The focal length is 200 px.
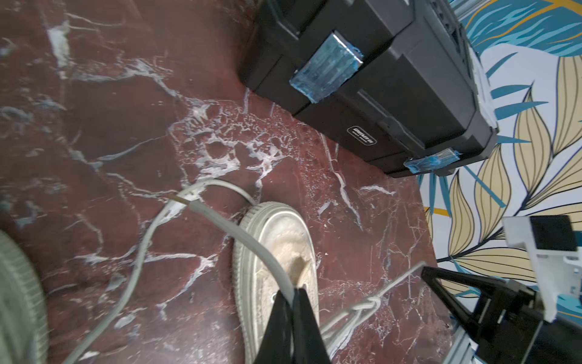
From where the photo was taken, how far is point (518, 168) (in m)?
0.44

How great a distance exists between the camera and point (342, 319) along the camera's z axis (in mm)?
309

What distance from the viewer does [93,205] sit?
0.573ft

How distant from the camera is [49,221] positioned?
0.16 meters

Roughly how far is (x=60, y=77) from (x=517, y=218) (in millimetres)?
461

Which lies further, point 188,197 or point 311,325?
point 188,197

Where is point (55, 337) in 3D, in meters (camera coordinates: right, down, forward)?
(-0.173, 0.108, 0.150)

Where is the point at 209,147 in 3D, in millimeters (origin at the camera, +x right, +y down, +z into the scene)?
(-96, -37, 241)

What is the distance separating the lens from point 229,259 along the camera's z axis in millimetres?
232

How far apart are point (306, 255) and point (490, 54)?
60.7cm

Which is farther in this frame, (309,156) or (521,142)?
(521,142)

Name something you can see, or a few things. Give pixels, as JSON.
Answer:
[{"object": "lace", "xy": [252, 239]}]

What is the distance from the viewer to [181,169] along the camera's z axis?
22.0 centimetres

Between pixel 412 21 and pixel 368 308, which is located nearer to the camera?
pixel 412 21

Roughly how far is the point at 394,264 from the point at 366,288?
10.3 centimetres

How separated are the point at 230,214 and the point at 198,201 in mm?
40

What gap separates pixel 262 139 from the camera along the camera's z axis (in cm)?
28.6

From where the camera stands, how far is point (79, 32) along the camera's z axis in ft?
0.63
